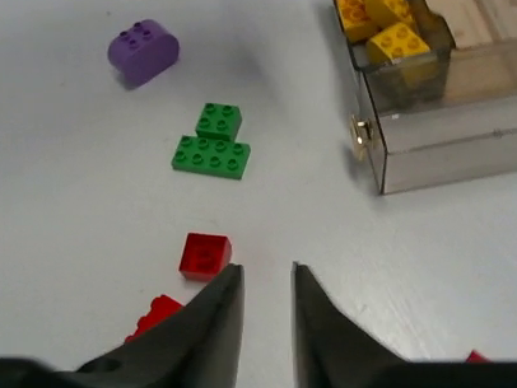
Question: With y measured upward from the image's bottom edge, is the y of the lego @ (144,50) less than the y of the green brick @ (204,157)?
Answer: No.

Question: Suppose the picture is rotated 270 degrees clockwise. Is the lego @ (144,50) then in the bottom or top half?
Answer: Bottom.

